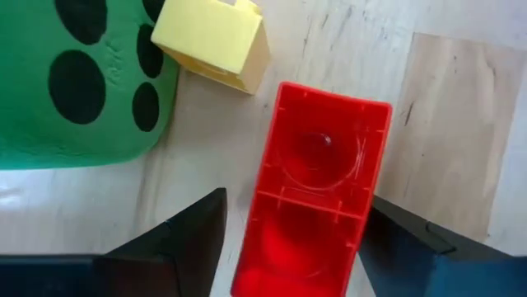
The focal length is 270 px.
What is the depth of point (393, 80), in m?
0.105
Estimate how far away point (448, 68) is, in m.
0.103
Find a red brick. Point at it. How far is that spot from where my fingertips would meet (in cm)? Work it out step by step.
Where the fingertips would meet: pixel (290, 197), depth ~ 11.0 cm
Red brick: pixel (317, 198), depth ~ 8.4 cm
Forward = object depth - fingertip depth = 8.4 - 11.0 = -2.6 cm
Right of the fingertips ~ 0.6 cm
Down from the fingertips ~ -0.4 cm
Total distance = sqrt(forward**2 + right**2 + down**2) = sqrt((-2.6)**2 + 0.6**2 + (-0.4)**2) = 2.7 cm
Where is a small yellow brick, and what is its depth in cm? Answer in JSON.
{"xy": [216, 40], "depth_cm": 8.0}
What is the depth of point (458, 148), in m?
0.103
